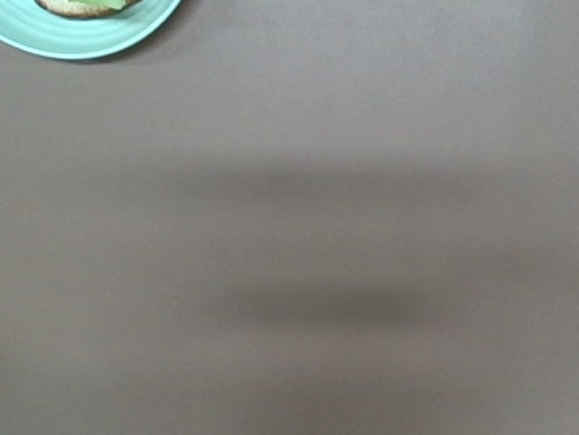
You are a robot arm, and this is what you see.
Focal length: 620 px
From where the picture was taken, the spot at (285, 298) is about 50.1 centimeters away.
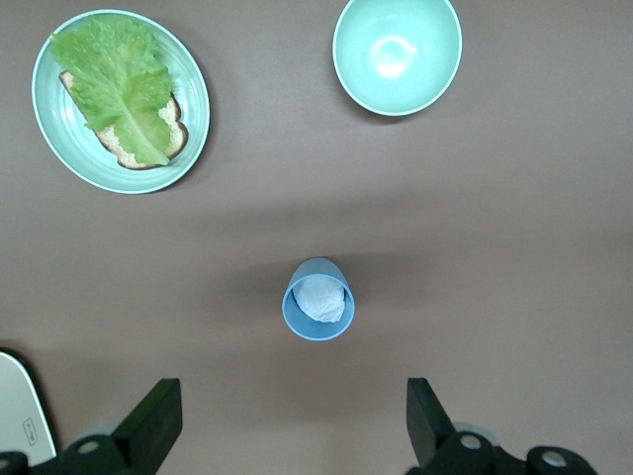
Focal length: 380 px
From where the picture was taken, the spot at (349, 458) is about 59.5 centimeters away.
